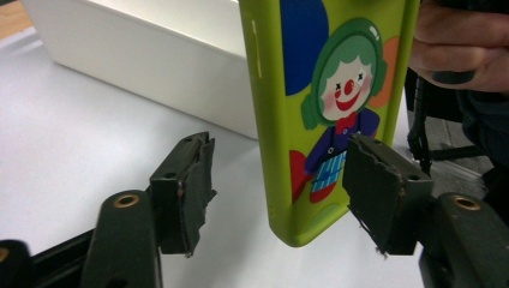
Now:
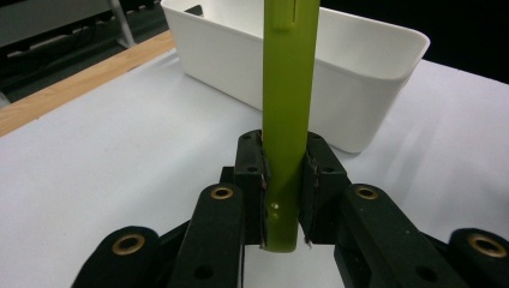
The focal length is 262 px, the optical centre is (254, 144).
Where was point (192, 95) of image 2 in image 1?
[71, 90]
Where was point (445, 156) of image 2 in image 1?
hidden
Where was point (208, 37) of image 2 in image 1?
[84, 19]
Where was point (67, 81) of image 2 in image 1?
out of view
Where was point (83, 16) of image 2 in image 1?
out of view
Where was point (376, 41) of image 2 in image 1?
hidden
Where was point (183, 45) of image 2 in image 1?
[47, 26]
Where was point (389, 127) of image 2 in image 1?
hidden
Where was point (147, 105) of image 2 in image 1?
[1, 105]
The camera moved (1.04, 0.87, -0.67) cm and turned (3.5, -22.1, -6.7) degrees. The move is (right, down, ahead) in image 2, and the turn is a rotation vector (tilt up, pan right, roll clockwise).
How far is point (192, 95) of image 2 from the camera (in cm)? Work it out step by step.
Same point in image 1: (71, 90)
Lens distortion: small
With the camera's turn undone = (71, 90) rotated by (-3.5, 22.1, 6.7) degrees = (200, 102)
Parallax in x = 200 - 192 = 8 px, too small to triangulate
Estimated depth ~ 33.4 cm
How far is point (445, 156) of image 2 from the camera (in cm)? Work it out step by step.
Same point in image 1: hidden, so can't triangulate
Estimated depth ~ 26.3 cm
